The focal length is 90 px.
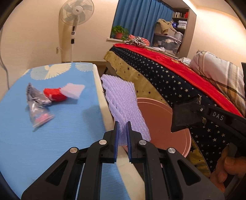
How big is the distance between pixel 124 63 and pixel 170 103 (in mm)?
486

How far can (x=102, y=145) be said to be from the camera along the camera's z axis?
0.072 metres

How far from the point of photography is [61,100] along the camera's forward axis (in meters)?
0.229

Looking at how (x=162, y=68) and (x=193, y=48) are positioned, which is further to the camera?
(x=193, y=48)

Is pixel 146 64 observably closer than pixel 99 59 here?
Yes

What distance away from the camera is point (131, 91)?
196 mm

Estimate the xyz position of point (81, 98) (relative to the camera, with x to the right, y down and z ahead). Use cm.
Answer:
(-12.3, -0.6, 26.1)

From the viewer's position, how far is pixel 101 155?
66mm

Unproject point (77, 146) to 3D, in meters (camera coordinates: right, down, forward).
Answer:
(-0.085, 0.087, 0.148)

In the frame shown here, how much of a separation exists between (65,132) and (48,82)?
265 millimetres

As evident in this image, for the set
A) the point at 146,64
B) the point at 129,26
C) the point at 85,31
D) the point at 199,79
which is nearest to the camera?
the point at 199,79

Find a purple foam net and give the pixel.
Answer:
(123,106)

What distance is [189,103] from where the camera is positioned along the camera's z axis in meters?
0.168

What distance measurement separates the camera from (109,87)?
0.180 m

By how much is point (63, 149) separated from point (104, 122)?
0.110 meters

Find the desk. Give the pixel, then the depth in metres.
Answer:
(50, 138), 0.142 metres

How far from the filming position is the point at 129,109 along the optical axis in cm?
16.1

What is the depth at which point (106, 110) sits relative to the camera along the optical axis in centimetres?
24.4

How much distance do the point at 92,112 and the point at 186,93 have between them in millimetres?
300
